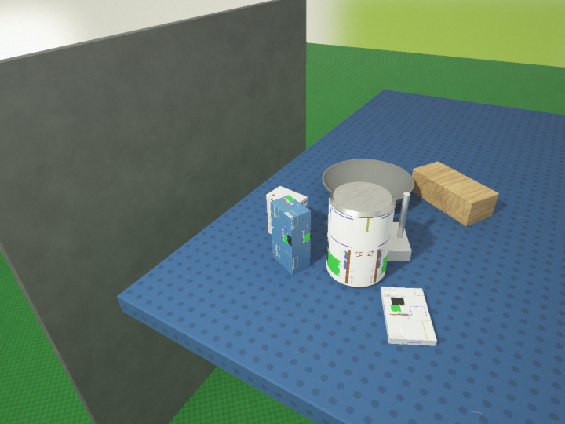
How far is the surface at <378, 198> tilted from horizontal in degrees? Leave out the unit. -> 0
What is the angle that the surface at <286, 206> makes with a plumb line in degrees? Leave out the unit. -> 89
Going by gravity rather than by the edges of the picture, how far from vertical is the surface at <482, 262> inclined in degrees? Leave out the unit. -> 90
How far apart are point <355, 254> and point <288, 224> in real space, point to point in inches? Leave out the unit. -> 3.4
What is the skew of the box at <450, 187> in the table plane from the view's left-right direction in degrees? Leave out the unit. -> 63
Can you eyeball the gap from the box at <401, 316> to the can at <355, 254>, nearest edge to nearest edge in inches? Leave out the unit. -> 0.4
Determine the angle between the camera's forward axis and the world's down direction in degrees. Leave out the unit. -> 56
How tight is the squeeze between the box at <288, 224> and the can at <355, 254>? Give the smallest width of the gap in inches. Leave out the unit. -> 0.8
